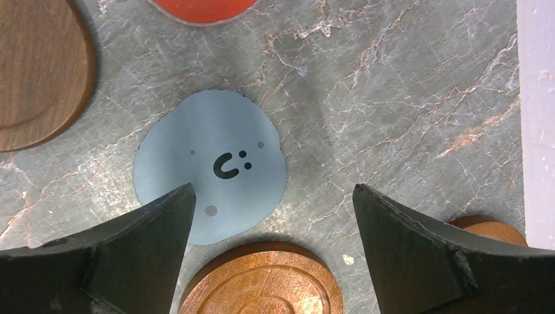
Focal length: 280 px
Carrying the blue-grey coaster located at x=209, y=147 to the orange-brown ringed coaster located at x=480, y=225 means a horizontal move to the right in the frame.
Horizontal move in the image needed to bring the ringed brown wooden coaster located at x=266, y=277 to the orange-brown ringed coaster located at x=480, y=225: right.
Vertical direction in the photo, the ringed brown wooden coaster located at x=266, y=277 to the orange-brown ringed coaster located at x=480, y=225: up.
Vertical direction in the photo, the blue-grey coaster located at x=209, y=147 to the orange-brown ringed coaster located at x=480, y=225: down.
